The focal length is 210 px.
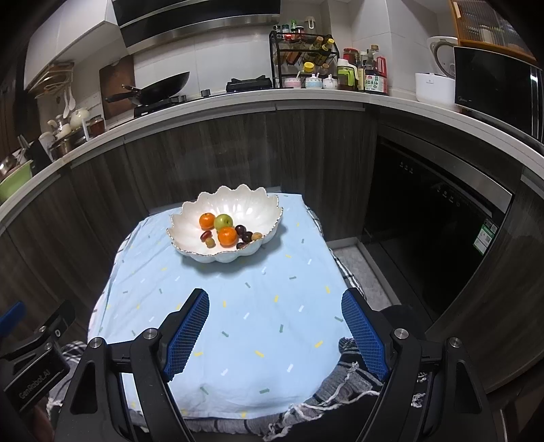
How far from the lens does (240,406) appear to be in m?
0.226

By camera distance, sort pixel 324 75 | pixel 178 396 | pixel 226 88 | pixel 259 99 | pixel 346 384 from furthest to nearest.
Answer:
pixel 324 75, pixel 226 88, pixel 259 99, pixel 178 396, pixel 346 384

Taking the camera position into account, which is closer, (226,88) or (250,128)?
(250,128)

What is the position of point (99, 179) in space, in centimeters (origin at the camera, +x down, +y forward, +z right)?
(-23.8, 64.8, -76.4)

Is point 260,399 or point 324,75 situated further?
point 324,75

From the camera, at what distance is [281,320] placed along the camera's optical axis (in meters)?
0.336

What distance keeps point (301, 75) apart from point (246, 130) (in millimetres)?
511

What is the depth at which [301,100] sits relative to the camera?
63.9 cm

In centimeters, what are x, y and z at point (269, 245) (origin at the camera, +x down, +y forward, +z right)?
(2.7, 49.6, -1.3)

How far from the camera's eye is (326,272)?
0.406 meters

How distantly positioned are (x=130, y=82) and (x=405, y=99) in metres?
1.438

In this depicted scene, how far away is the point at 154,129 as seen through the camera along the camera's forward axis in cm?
60.7

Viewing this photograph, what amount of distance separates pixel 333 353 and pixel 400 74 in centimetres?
108.2

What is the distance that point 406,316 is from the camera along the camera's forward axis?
274mm

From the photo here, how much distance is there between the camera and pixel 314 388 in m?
0.238

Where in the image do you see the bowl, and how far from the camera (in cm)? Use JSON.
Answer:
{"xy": [190, 213], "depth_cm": 55.9}

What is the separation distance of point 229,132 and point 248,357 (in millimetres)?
693

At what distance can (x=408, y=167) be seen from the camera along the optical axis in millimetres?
580
